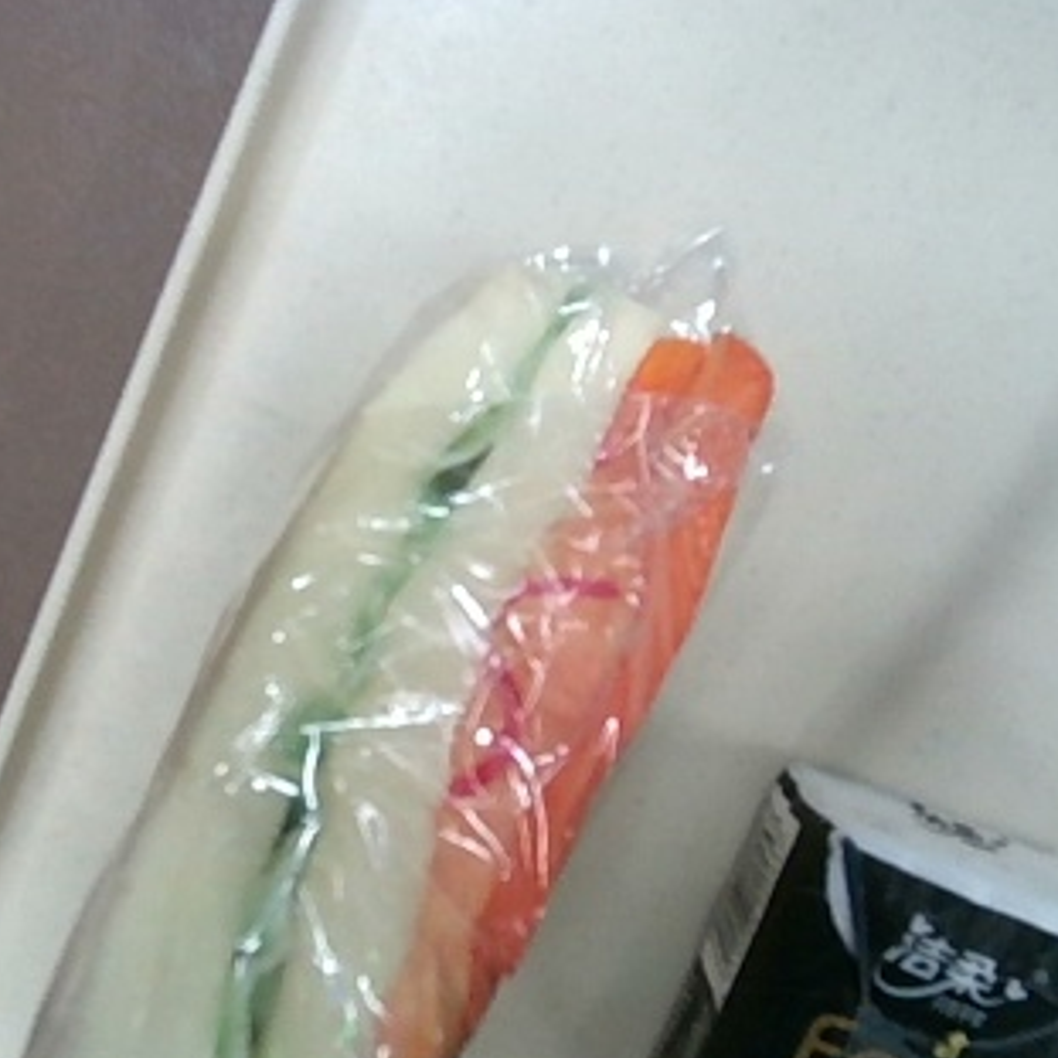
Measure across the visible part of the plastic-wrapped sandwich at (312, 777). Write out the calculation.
Real size ≈ 4.1 cm
Endpoints: (185, 719), (550, 887)
Size in pixels = √((550 − 185)² + (887 − 719)²) = 402 px
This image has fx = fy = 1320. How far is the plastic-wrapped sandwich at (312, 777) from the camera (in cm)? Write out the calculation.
Depth = focal length × real size / size in pixels = 1320 × 4.1 / 402 = 13.5 cm
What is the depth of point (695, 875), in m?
0.21
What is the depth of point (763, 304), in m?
0.20
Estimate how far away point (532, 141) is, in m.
0.20
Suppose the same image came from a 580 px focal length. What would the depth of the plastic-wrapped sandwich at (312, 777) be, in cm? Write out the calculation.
Depth = focal length × real size / size in pixels = 580 × 4.1 / 402 = 5.9 cm
